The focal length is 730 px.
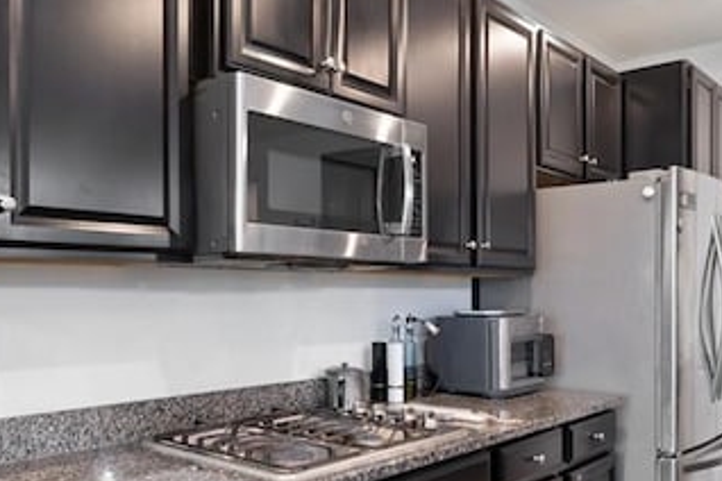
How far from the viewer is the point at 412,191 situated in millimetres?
2146

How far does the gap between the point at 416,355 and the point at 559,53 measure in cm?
149

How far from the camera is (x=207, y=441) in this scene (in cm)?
181

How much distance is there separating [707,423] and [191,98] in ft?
8.28

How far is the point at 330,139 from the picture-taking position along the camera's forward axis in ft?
6.36

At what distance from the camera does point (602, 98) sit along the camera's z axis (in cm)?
379

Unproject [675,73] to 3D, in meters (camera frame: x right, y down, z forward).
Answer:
(1.45, -0.77, 3.77)

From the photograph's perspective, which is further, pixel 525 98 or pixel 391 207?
pixel 525 98

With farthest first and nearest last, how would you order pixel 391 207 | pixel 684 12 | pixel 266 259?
1. pixel 684 12
2. pixel 391 207
3. pixel 266 259

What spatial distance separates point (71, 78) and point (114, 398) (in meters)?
0.85

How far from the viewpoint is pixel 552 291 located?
3246 millimetres

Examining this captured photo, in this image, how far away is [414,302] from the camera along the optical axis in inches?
123

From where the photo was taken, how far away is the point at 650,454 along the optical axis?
2907 millimetres

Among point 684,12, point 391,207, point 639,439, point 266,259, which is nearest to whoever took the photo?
point 266,259

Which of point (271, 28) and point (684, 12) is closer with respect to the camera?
point (271, 28)

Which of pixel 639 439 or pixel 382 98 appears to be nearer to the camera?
pixel 382 98

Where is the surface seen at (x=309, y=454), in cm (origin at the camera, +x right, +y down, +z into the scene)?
(-13, 52, 173)

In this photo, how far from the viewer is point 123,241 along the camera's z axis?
1.51 m

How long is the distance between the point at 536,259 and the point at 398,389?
0.96 metres

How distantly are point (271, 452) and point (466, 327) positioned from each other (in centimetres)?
133

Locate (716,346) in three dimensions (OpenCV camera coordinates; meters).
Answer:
(1.45, 0.45, 3.24)

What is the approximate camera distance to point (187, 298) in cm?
208

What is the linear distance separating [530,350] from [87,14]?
2.17 m
